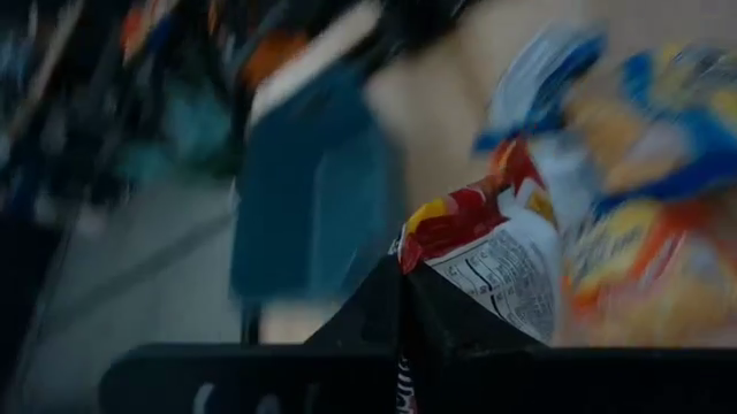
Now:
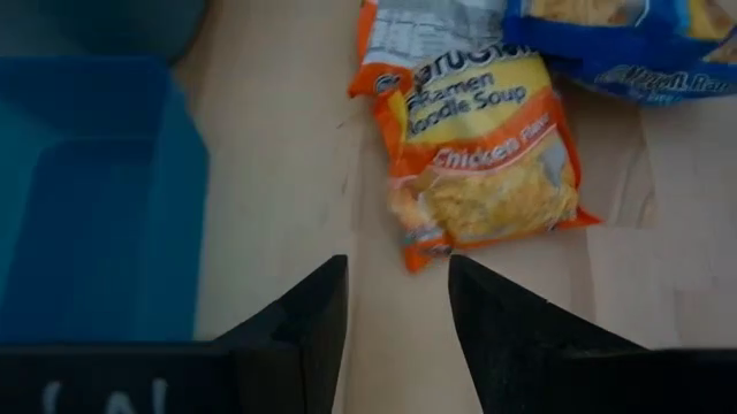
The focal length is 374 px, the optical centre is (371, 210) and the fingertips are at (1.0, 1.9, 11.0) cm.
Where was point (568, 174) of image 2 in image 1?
[723, 269]
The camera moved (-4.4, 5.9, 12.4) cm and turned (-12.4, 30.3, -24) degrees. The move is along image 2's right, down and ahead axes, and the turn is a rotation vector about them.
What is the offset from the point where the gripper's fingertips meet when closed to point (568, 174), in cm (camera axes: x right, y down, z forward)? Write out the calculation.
Match in image 1: (723, 269)
Lens distortion: small
With the camera's turn undone = (723, 269) rotated by (12.4, -30.3, 24) degrees = (433, 250)
Disparity in x = 433 - 568 = -135 px
Pixels from centre = 433 - 371 = 62 px
Depth = (focal length × move right - pixels from centre × move ahead) / disparity = (374 × (-4.4) - 62 × 12.4) / (-135) = (-1645.6 - 768.8) / (-135) = -2414.4 / (-135) = 17.9 cm
Right of the camera = (x - centre x) × depth / focal length = (568 - 371) × 17.9 / 374 = 9.4 cm
Down from the camera = (y - centre y) × depth / focal length = (174 - 210) × 17.9 / 374 = -1.7 cm
From the fingertips = (right, down, depth) - fingertips = (9.4, -1.7, 17.9) - (1.0, 1.9, 11.0) = (8.4, -3.6, 6.9) cm
Between the fingers? no
